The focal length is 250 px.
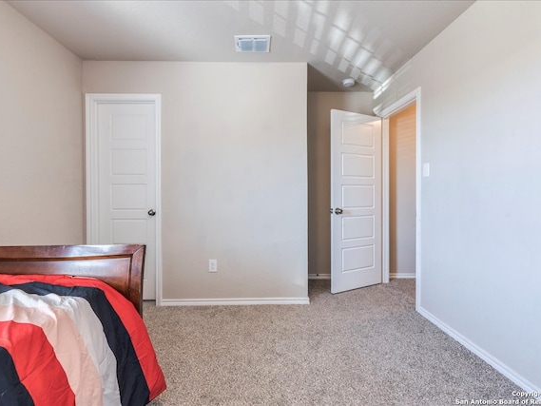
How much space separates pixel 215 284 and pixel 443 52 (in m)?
2.80

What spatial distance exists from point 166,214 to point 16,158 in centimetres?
114

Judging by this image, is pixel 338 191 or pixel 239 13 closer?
pixel 239 13

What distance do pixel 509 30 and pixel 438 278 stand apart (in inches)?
68.1

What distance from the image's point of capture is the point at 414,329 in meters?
2.02

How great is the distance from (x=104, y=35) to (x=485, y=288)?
3399 millimetres

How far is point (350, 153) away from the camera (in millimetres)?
2805

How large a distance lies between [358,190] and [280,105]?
1306mm

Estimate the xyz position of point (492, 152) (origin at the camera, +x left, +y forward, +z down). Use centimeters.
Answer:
(-140, 161, -32)

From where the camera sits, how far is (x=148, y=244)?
247 centimetres

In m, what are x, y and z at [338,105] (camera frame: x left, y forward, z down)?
(-0.87, 3.23, -1.27)

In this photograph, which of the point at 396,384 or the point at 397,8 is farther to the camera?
the point at 397,8

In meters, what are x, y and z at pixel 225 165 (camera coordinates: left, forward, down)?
(0.45, 2.43, -0.37)

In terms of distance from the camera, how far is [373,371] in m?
1.53

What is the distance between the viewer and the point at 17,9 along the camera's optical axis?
1.67 metres

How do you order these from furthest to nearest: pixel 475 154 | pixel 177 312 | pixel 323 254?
pixel 323 254, pixel 177 312, pixel 475 154

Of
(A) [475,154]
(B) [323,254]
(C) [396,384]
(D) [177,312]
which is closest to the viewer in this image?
(C) [396,384]

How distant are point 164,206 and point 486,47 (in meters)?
2.77

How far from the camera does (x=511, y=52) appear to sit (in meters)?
1.50

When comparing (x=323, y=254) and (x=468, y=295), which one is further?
(x=323, y=254)

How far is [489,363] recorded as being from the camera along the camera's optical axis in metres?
1.62

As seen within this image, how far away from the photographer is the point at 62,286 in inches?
40.2

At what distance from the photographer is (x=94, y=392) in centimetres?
85
